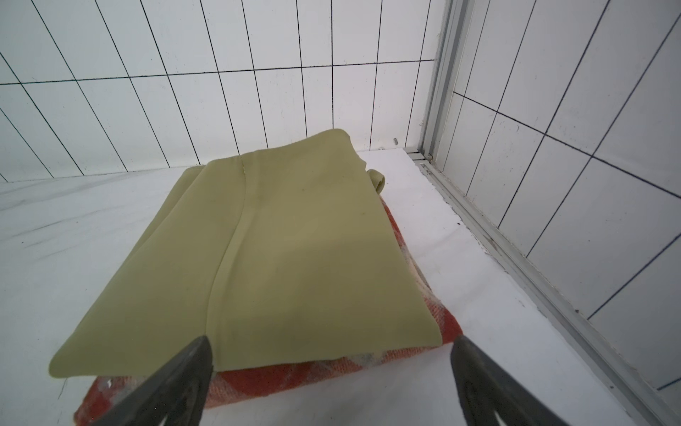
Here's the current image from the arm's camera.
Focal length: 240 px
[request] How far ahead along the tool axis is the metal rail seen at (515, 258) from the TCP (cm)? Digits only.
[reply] 19.0
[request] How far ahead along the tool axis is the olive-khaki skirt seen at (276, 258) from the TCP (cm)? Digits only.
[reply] 7.3
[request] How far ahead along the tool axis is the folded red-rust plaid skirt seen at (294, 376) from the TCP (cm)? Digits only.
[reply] 3.2
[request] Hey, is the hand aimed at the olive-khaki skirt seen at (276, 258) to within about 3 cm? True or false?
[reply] False.
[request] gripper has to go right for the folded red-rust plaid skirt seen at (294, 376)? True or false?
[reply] False.
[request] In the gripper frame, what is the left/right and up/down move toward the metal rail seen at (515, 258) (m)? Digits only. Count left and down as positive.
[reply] -0.236, 0.098
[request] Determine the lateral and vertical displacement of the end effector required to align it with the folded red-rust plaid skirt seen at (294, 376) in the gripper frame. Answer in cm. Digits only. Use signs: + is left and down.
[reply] 2.5, 7.0
